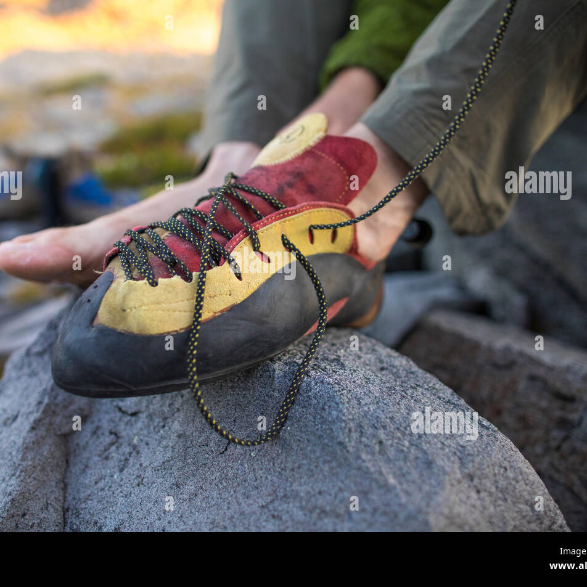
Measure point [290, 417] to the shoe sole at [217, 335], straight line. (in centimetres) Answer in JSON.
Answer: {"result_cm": 6.6}
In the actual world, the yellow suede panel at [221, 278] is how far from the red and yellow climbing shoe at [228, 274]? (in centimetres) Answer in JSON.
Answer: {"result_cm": 0.6}
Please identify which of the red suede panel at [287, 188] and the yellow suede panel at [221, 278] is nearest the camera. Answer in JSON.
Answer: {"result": "yellow suede panel"}
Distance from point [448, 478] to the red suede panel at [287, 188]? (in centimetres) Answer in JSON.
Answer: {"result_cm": 20.9}
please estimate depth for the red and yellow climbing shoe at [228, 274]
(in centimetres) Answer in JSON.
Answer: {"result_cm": 30.8}
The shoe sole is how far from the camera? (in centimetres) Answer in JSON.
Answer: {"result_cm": 29.6}
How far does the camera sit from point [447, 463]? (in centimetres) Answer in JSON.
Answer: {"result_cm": 26.7}
